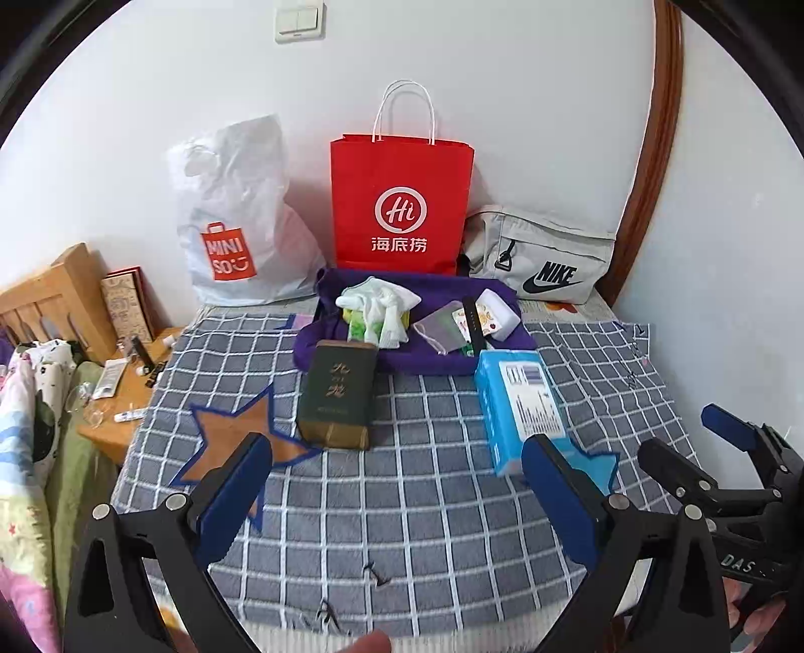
teleop here, will the dark green box at (339,392) fit between the pads at 4 inches open? True or false?
Answer: True.
Estimate depth: the purple cloth at (431,362). Tell me briefly.
Answer: 16.4 inches or so.
Ranking the blue box at (522,407) and the white packet at (495,312) by distance from the camera, which comes out farther? Answer in a sentence.
Answer: The white packet sits farther back.
Which is nearest the camera out of the grey Nike bag at (543,260) and the white Miniso bag at (236,226)? Answer in a sentence.
Answer: That would be the white Miniso bag.
